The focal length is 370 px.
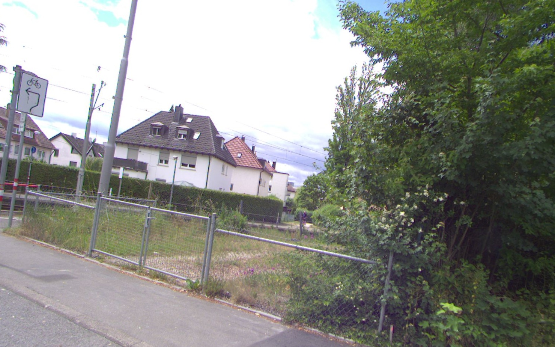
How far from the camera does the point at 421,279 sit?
4228mm

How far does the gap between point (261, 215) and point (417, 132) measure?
1160 inches

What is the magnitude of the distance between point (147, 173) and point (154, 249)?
114 feet

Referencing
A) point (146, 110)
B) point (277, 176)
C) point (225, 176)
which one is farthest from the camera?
point (277, 176)

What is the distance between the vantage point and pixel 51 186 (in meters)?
24.6

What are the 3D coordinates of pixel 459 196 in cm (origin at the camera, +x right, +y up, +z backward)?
(218, -26, -444)

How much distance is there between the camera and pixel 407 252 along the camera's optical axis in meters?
4.10

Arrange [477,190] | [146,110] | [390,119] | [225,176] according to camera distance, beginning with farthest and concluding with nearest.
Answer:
1. [225,176]
2. [146,110]
3. [390,119]
4. [477,190]

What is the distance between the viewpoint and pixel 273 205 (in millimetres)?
34986

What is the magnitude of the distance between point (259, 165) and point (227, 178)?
337 inches

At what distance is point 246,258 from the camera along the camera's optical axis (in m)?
9.24

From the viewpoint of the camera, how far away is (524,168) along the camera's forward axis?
3990mm

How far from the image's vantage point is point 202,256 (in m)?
8.74

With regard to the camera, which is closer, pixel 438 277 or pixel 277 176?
pixel 438 277

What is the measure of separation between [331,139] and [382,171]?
1499 inches

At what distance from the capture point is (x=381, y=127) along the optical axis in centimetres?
466

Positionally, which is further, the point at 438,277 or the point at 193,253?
the point at 193,253

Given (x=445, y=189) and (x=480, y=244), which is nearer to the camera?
(x=445, y=189)

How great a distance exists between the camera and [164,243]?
9.46 metres

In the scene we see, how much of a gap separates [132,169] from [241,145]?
2117 centimetres

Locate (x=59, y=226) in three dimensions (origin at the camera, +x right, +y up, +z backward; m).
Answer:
(-5.03, -1.17, -8.45)

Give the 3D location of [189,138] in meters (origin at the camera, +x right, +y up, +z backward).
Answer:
(-9.92, 3.77, -42.07)

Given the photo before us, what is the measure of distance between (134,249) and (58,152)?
235ft
